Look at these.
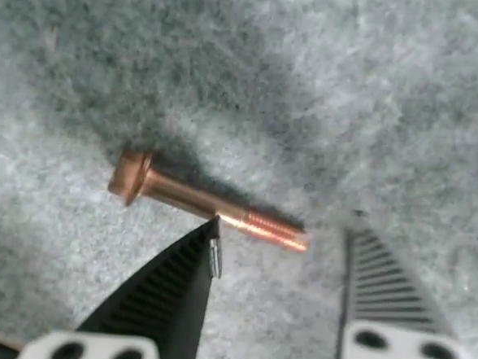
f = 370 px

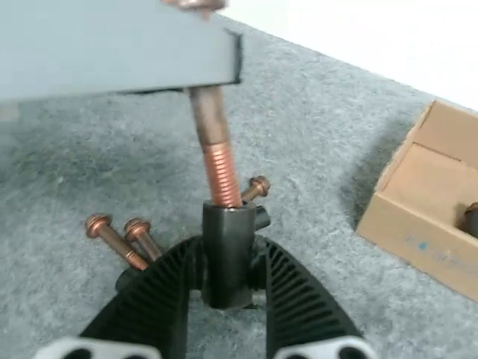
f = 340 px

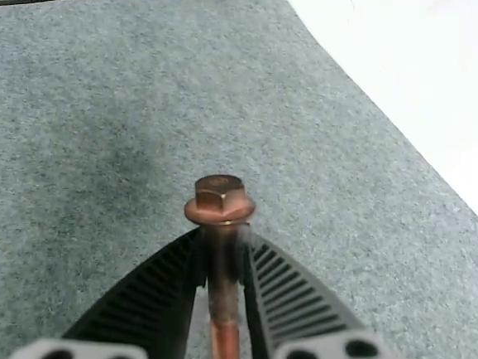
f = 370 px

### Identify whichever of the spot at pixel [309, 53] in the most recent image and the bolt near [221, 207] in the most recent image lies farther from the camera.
The spot at pixel [309, 53] in the most recent image is further.

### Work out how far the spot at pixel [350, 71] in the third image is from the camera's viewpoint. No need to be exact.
Maybe 55 cm.

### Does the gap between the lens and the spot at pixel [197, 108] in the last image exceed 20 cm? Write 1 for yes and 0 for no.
1

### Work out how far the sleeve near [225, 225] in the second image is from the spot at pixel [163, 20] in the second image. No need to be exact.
It's about 6 cm.

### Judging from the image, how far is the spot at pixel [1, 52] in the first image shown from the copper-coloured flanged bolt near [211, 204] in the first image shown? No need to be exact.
That's roughly 8 cm.

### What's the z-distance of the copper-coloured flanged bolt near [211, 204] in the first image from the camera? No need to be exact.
It's 12 cm away.

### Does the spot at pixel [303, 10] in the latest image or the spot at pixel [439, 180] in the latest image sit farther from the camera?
My answer is the spot at pixel [303, 10] in the latest image.

